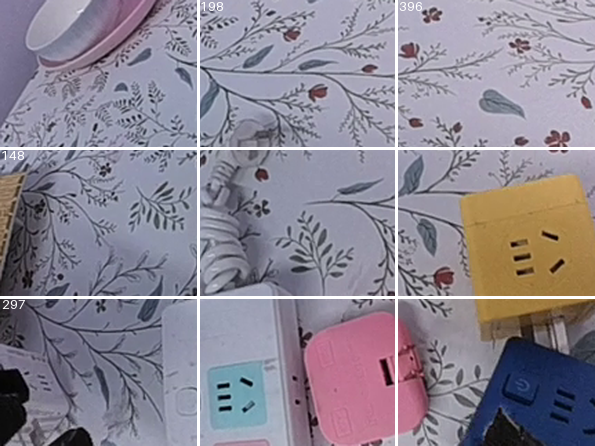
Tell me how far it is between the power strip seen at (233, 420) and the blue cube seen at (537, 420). Roughly 5.9 in in a straight line.
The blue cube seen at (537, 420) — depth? 5.8 in or so.
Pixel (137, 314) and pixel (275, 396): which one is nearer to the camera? It's pixel (275, 396).
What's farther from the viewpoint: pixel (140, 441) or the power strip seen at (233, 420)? Pixel (140, 441), it's more distant.
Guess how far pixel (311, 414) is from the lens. That's 9.8 in.
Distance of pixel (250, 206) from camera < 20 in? Yes
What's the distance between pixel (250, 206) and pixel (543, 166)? Around 7.5 in, point to point.
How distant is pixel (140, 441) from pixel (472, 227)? approx 9.6 in
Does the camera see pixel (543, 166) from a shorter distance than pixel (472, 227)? No
